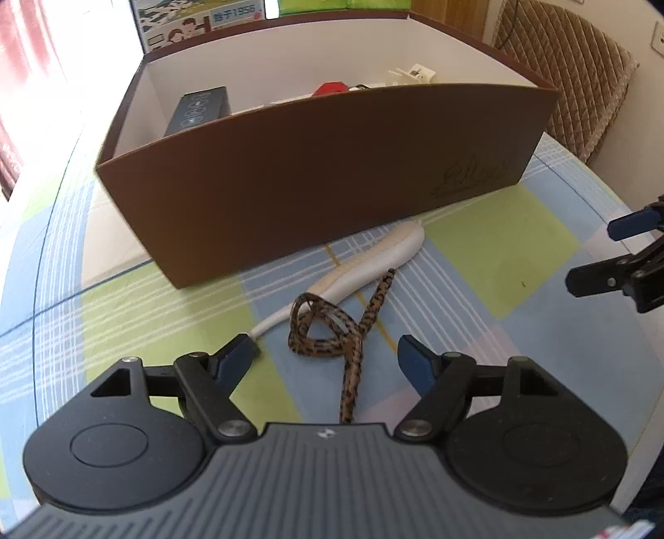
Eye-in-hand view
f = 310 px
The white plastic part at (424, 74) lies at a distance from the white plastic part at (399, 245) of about 25.9cm.
